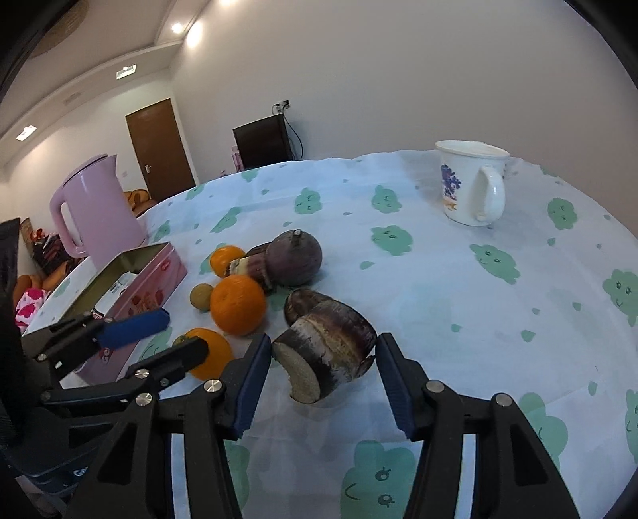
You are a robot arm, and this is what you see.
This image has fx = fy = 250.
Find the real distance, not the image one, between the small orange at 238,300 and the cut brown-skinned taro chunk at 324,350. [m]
0.094 metres

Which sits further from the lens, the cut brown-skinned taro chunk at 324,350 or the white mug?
the white mug

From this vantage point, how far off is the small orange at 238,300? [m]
0.170 metres

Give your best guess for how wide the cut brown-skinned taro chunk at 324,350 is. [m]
0.045 metres

